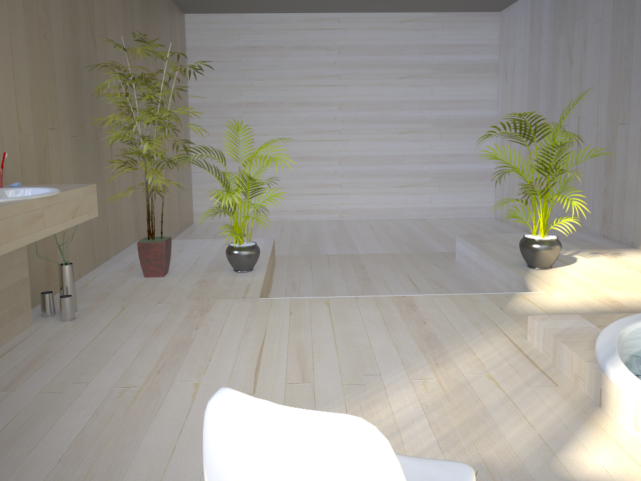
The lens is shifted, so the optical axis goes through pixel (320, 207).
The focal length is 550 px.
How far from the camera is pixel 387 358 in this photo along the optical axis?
8.34ft

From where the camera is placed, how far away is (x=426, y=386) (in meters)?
2.26

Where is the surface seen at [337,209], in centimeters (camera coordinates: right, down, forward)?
(26, 3, 837)

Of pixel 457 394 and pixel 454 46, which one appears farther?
pixel 454 46

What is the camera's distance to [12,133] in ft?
10.3

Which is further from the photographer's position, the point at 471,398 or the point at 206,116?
the point at 206,116

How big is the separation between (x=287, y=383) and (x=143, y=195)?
389 centimetres

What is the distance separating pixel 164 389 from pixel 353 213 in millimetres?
6257

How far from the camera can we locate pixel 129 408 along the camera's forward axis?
2.11m

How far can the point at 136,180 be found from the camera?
5.50 metres

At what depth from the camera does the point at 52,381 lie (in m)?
2.35

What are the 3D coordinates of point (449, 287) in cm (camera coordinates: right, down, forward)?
(108, 67, 464)

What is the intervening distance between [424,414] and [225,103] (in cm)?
673

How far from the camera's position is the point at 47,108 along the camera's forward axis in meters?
3.58

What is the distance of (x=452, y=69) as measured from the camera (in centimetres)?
816

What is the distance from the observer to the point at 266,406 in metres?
0.73

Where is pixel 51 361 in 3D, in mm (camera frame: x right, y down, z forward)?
(-1243, 712, 2556)

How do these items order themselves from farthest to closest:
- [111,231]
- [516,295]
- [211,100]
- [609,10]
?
[211,100]
[609,10]
[111,231]
[516,295]

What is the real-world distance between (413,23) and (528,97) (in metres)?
2.04

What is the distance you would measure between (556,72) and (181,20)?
4.95m

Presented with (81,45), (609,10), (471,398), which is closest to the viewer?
(471,398)

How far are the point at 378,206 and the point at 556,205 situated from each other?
2716mm

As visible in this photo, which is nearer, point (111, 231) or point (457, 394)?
point (457, 394)
